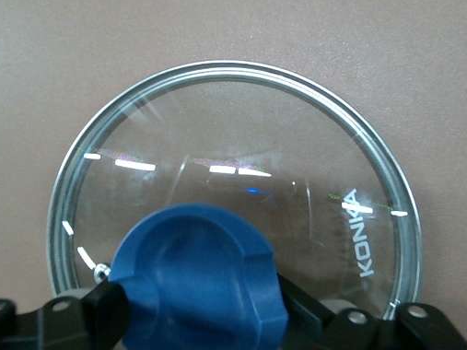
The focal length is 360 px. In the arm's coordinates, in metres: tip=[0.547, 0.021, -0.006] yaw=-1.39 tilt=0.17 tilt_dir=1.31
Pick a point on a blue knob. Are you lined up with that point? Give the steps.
Blue knob: pixel (194, 278)
Where the gripper would land: (204, 267)
Gap right in the image ≈ 0.008 m (as if seen from straight overhead; perspective puts the point's pixel left of the landing spot)
Gap up in the image ≈ 0.015 m (as if seen from straight overhead; perspective puts the point's pixel below the landing spot)
Image right, in the arm's axes = (cos(yaw), sin(yaw)) = (cos(-1.39), sin(-1.39)) = (0.180, -0.984)
Image up, in the arm's axes = (-sin(yaw), cos(yaw)) = (0.984, 0.180)
Move = gap right × image right + gap up × image up = 0.008 × (0.180, -0.984) + 0.015 × (0.984, 0.180) = (0.016, -0.005) m
Goal = tip + move = (0.547, 0.021) + (0.016, -0.005) = (0.563, 0.016) m
Distance to move = √(0.016² + (-0.005)²) = 0.017 m
Lined up (within 0.02 m)? 0.017 < 0.02, so yes
